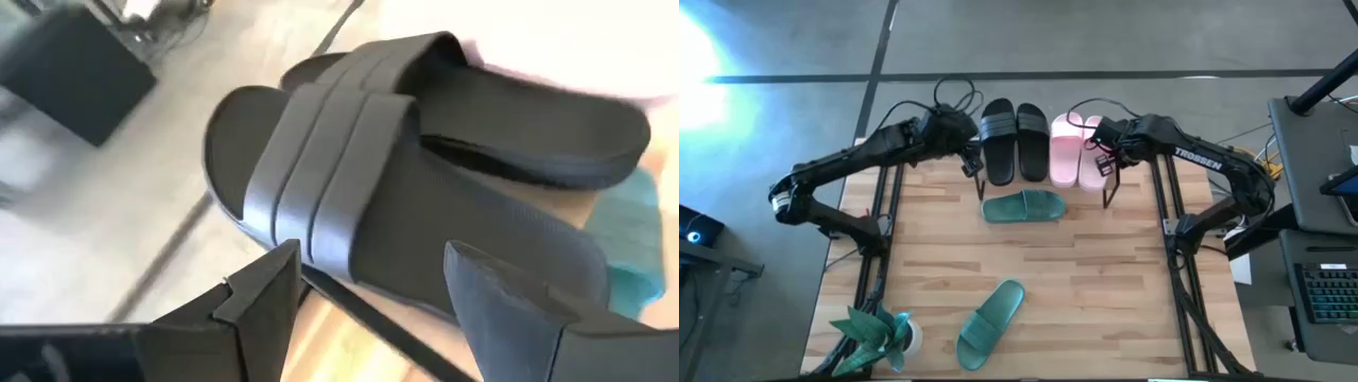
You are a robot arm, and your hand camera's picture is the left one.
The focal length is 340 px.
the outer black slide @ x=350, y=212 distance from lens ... 19.7cm.
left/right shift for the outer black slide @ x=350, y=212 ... 0.6cm to the left.
